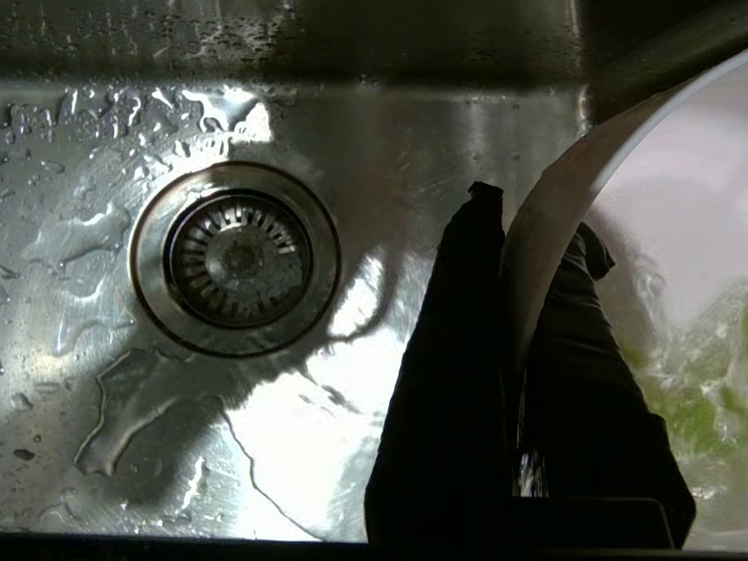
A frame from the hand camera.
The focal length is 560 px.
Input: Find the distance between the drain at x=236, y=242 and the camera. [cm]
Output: 33.0 cm.
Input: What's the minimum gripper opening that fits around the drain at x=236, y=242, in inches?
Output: 4.5 in.
